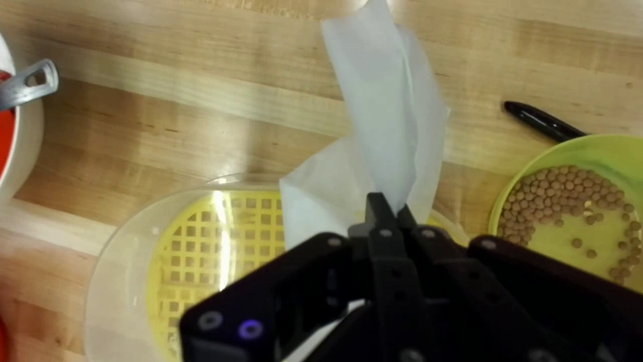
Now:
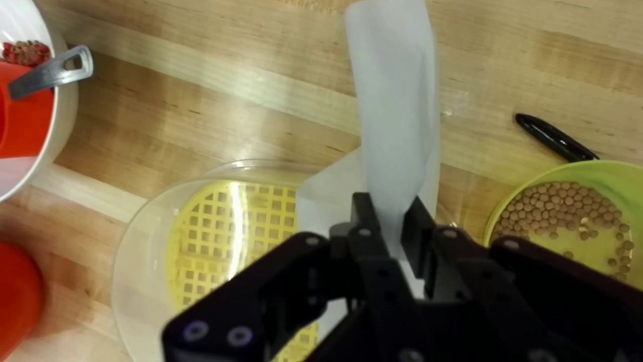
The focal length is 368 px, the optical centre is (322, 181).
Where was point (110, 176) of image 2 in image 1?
[81, 207]
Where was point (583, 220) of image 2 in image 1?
[587, 204]
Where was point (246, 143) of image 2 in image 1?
[229, 158]
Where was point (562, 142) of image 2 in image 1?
[554, 125]
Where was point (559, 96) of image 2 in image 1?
[544, 82]
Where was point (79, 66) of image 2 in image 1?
[43, 81]
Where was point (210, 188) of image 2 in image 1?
[193, 207]
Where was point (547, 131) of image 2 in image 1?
[537, 116]
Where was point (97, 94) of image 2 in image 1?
[66, 121]
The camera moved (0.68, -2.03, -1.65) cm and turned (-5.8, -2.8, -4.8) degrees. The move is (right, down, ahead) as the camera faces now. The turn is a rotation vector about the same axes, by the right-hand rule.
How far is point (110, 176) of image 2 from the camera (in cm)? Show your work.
Same point in image 1: (81, 207)
Lens distortion: small
Without the rotation = (81, 207) rotated by (5.8, 2.8, 4.8) degrees = (106, 151)
Shift in y = 151 - 176 = -25 px
Pixels from centre = 151 - 181 = -30 px
Depth = (focal length × move down - pixels from centre × move ahead) / shift = (368 × (-2.03) - (-30) × (-1.65)) / (-25) = (-747.04 - 49.5) / (-25) = -796.54 / (-25) = 31.9 cm
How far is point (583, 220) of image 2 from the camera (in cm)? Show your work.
Same point in image 1: (587, 204)
Lens distortion: small
Without the rotation = (587, 204) rotated by (5.8, 2.8, 4.8) degrees = (613, 191)
Shift in x = 613 - 583 = 30 px
Pixels from centre = 613 - 322 = 291 px
Depth = (focal length × move right - pixels from centre × move ahead) / shift = (368 × 0.68 - 291 × (-1.65)) / 30 = (250.24 - (-480.15)) / 30 = 730.39 / 30 = 24.3 cm
